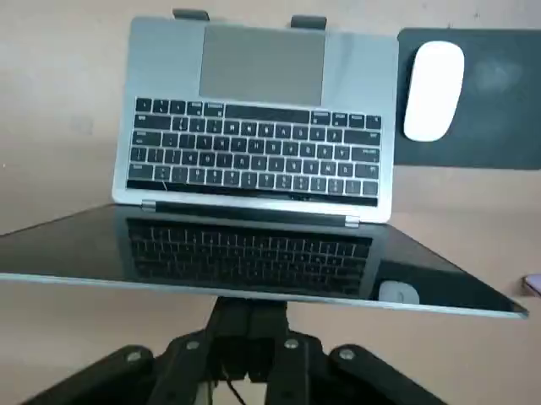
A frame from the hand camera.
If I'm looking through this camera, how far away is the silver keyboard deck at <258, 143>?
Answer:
about 14.1 in
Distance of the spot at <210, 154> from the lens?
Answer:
about 14.1 in
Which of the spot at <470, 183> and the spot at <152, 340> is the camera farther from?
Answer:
the spot at <152, 340>
